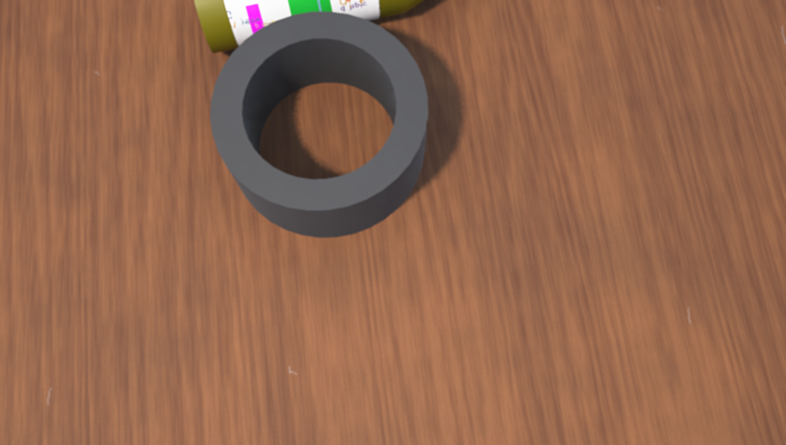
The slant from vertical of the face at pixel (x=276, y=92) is 0 degrees.
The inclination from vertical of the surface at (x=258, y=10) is 38 degrees.
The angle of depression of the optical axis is 73 degrees.
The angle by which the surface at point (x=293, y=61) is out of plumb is 0 degrees.
